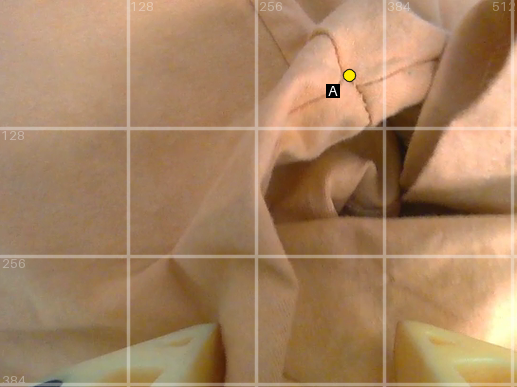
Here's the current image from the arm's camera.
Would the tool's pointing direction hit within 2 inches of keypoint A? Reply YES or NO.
NO.
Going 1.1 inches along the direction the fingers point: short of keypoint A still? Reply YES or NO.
NO.
